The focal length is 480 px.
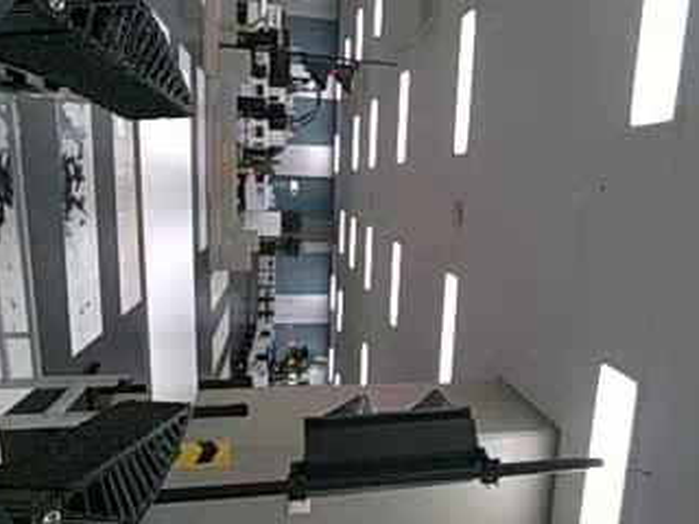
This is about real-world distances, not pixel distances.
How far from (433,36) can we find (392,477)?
5030 millimetres

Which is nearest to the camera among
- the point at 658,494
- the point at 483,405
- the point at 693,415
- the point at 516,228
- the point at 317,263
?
the point at 693,415

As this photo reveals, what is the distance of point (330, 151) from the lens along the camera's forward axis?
36.568 feet

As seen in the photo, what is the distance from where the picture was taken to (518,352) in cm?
329.1

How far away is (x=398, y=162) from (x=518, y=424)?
4.74 m

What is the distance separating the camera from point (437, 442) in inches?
76.37

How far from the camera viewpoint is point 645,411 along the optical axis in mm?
2084

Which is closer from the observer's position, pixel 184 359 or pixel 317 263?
pixel 184 359

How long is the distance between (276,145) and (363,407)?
845.8 cm

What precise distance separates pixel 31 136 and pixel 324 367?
10022 millimetres

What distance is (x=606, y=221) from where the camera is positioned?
2372mm

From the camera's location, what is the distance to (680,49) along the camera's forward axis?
187.5 cm

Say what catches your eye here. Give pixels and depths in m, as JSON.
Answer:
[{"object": "ceiling", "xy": [564, 263], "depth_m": 2.739}, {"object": "yellow sign", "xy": [202, 453], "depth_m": 2.558}, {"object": "wall", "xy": [263, 463], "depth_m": 2.618}]

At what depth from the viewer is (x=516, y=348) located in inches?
130.55

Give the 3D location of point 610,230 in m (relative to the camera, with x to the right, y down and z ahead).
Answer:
(1.326, -0.162, 2.333)

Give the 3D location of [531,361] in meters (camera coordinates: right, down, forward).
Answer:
(1.220, 0.665, 3.107)

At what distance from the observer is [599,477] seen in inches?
93.51

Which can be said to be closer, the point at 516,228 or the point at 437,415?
the point at 437,415
